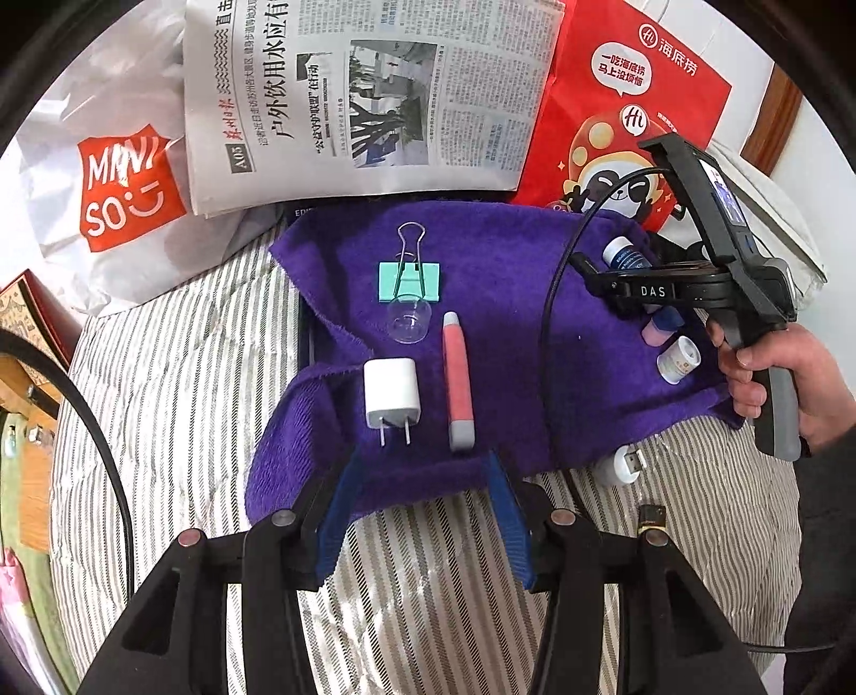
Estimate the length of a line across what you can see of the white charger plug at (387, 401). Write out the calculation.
Actual size ≈ 2.7 cm
Edges: (365, 403), (419, 400)
Apparent size = √((419 − 365)² + (403 − 400)²) = 54 px
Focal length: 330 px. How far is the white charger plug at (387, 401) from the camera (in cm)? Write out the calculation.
Distance from the camera = focal length × actual size / apparent size = 330 × 2.7 / 54 = 16.5 cm
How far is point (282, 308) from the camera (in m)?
0.220
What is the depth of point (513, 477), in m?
0.095
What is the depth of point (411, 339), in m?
0.209
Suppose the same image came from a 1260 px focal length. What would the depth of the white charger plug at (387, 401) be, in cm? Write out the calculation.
Distance from the camera = focal length × actual size / apparent size = 1260 × 2.7 / 54 = 63.0 cm
